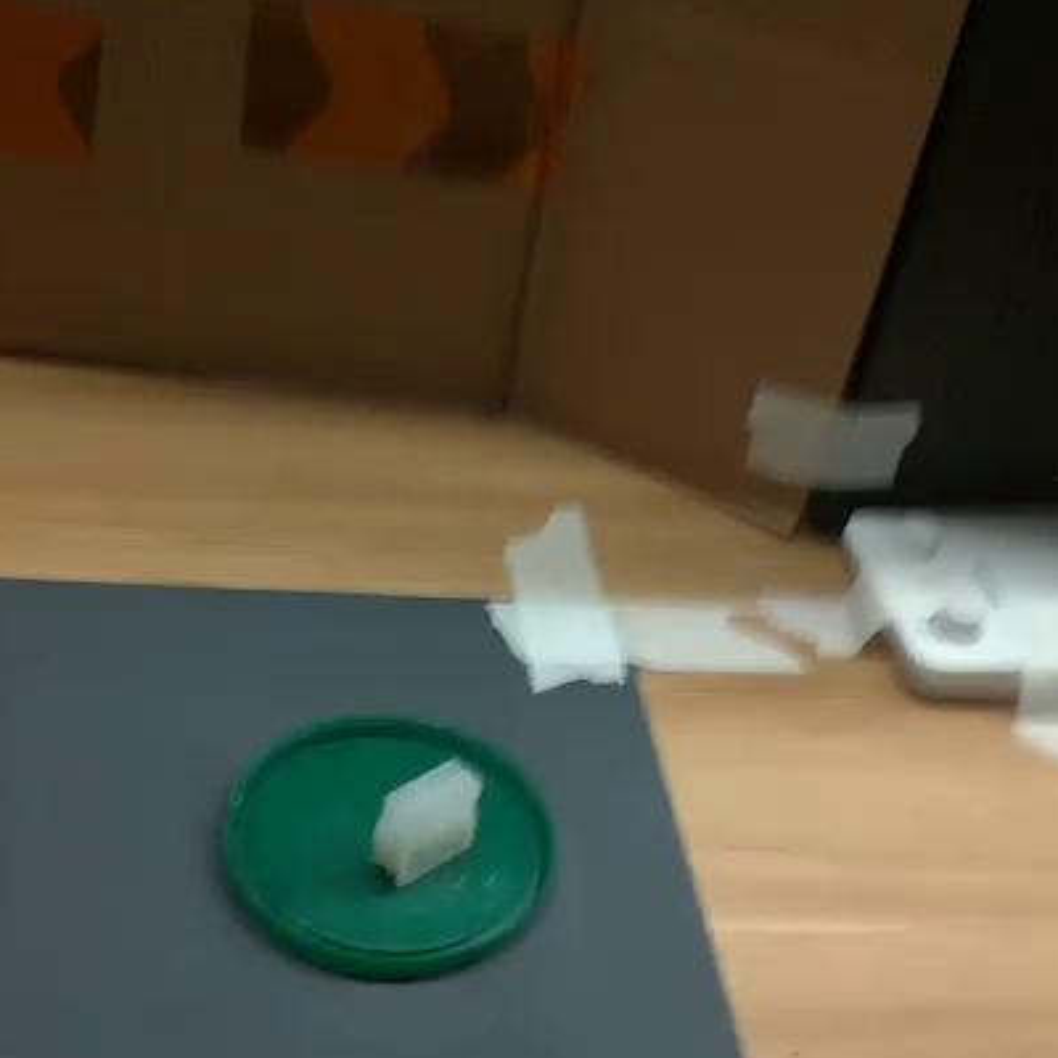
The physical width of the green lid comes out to 8.6 centimeters.
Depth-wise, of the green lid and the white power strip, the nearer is the green lid.
